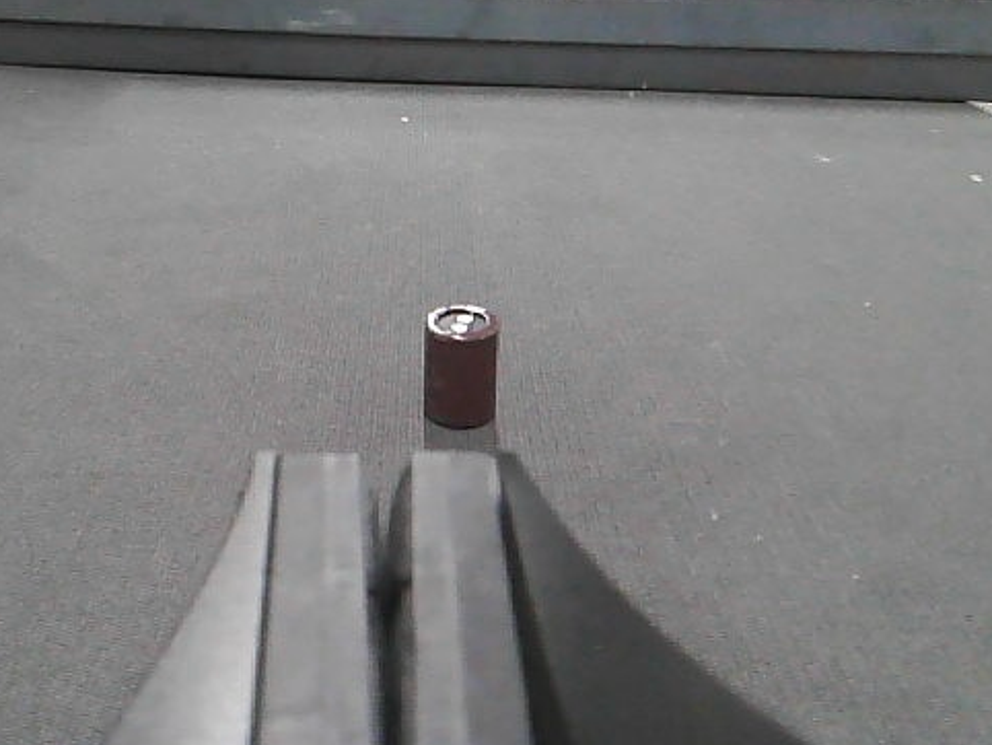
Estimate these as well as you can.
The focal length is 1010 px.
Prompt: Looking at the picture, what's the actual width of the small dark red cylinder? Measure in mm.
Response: Approximately 28 millimetres

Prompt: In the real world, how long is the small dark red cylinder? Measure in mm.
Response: Approximately 49 millimetres

